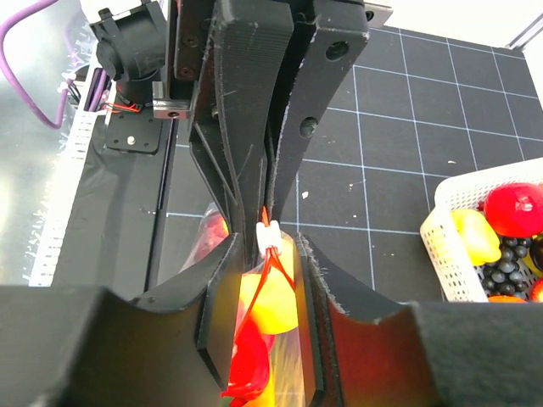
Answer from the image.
camera to pixel 263,113 distance pls
In cm, please.

12.6

What's the distance from my viewpoint to pixel 337,142? In cm, please.

53.4

Between pixel 94,220 and pixel 285,384, what's the distance? In cm, please.

30.8

